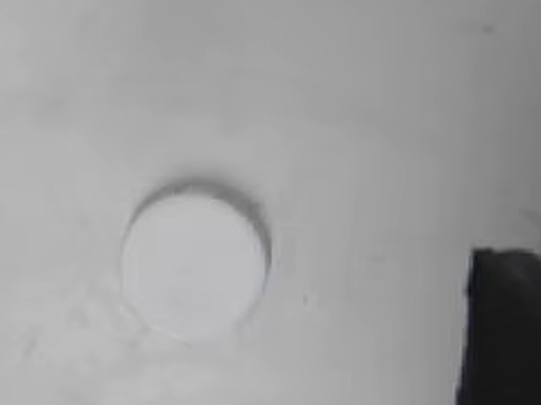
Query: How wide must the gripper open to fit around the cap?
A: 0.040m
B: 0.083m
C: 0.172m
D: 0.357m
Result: A
